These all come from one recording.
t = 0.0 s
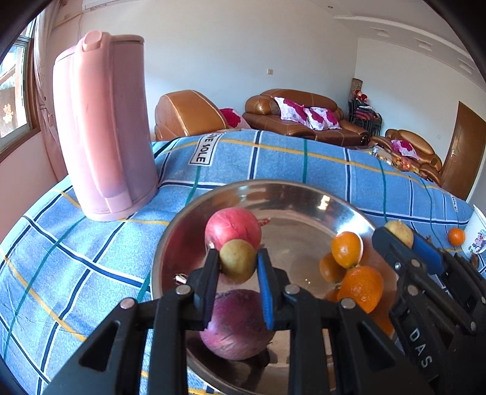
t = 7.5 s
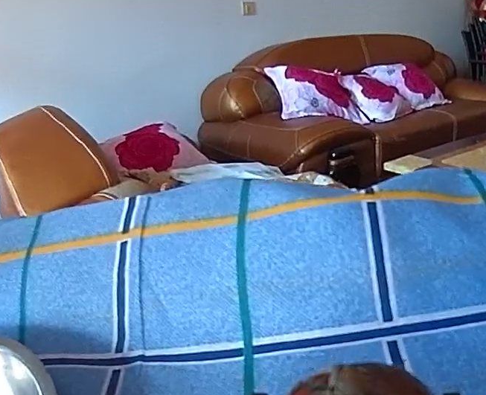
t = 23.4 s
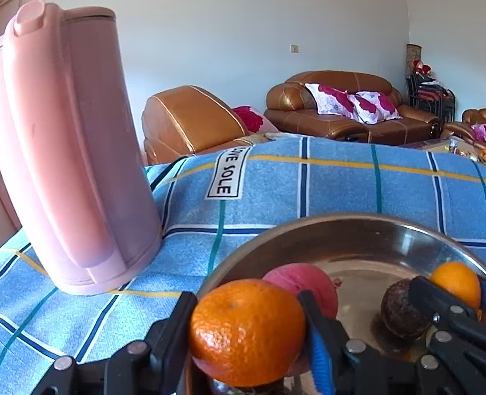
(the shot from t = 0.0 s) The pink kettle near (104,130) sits 0.108 m from the camera.
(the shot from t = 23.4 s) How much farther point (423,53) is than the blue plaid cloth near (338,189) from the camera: 2.767 m.
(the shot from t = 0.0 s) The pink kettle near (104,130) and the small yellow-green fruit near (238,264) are 0.141 m apart.
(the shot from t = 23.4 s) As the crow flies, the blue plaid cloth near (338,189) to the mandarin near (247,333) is 0.199 m.
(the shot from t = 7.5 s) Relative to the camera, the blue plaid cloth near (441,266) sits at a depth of 0.237 m.
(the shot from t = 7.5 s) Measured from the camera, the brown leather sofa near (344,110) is 2.324 m away.
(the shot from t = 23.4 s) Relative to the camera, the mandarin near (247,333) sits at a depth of 0.080 m.
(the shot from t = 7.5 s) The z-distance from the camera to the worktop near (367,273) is 0.244 m.
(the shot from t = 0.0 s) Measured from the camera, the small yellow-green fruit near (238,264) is 0.108 m away.
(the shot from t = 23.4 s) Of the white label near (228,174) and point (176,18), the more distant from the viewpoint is point (176,18).
